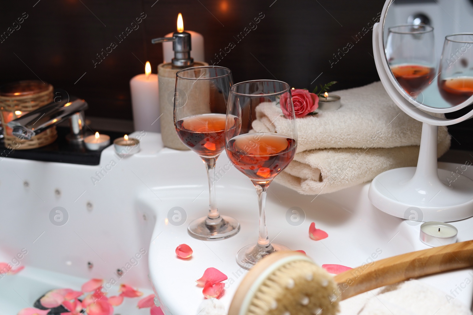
Query: Of the second wine glass located at (259, 147) and the white pillar candle located at (145, 101), name the bigger one.
Result: The bigger of the two, the second wine glass located at (259, 147) or the white pillar candle located at (145, 101), is the second wine glass.
Query: For my lab report, what is the width of the second wine glass located at (259, 147)?
Result: The real-world width of the second wine glass located at (259, 147) is close to 0.079 meters.
Query: How wide is the white pillar candle located at (145, 101) from the gripper's point of view?
Result: The real-world width of the white pillar candle located at (145, 101) is close to 0.045 meters.
Query: What is the Euclidean distance between the white pillar candle located at (145, 101) and the second wine glass located at (259, 147)?
Result: The distance separating the white pillar candle located at (145, 101) and the second wine glass located at (259, 147) is roughly 0.386 meters.
Query: From the camera's point of view, which is nearer: the second wine glass located at (259, 147) or the white pillar candle located at (145, 101)?
Result: Of the second wine glass located at (259, 147) and the white pillar candle located at (145, 101), the shallower in depth is the second wine glass.
